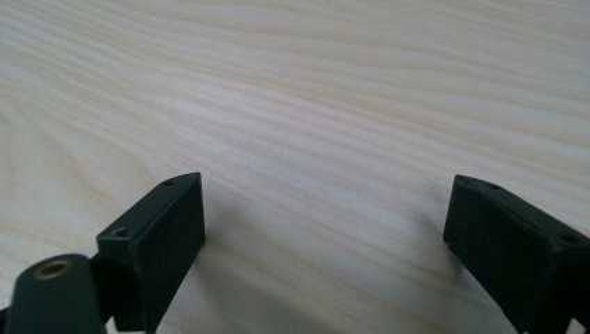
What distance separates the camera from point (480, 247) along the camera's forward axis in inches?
2.88

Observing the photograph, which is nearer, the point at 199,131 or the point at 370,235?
the point at 370,235

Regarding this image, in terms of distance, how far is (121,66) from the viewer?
140 millimetres

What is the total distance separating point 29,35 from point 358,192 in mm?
176

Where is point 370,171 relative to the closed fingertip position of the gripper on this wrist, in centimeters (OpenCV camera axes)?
(2.0, -0.7, 0.1)

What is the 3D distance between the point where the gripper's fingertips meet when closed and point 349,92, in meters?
0.048

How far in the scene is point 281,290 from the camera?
9.3 centimetres

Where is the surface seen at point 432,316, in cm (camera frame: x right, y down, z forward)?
(4.1, 4.5, 9.0)

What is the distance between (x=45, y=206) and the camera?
0.106 metres

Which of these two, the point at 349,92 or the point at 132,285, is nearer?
the point at 132,285

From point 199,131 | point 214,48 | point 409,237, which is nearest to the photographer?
point 409,237

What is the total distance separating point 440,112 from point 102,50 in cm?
15.9

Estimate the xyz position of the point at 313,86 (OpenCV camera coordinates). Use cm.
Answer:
(0.9, -3.6, 13.4)

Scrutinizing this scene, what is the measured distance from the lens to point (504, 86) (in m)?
0.134

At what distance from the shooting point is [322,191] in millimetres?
110

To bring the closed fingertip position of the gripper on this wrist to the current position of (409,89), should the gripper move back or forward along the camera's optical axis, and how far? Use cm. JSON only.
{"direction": "forward", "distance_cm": 2.1}

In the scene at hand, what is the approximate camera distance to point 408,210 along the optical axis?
0.106m

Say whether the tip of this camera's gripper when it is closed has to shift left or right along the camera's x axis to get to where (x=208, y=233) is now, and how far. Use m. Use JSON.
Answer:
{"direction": "left", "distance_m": 0.038}

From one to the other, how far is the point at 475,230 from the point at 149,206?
3.12 inches

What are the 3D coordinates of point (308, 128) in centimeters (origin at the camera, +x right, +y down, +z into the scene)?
(0.6, -1.6, 12.3)

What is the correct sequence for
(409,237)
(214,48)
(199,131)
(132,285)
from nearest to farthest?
(132,285), (409,237), (199,131), (214,48)

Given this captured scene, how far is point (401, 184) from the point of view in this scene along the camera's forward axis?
4.38 inches

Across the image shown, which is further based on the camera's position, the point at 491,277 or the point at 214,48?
the point at 214,48

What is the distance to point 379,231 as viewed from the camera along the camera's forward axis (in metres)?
0.103

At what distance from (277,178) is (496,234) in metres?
0.069

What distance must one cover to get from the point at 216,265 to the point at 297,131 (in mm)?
59

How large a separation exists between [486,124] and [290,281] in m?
0.102
